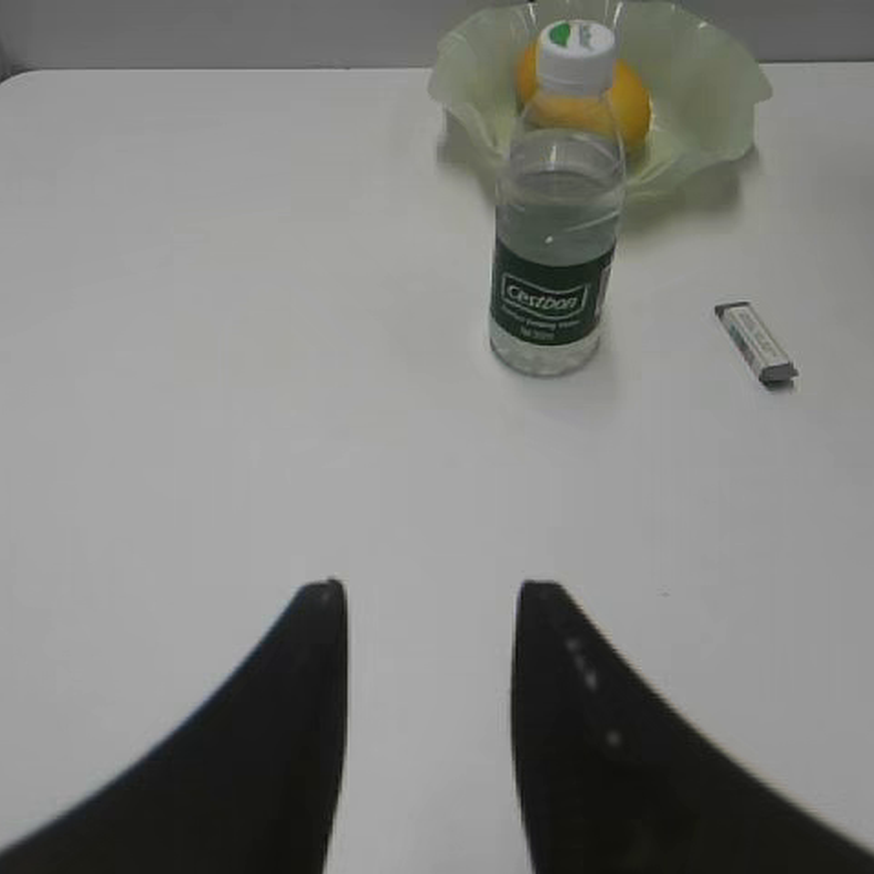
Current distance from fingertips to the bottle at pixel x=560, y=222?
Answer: 0.312 metres
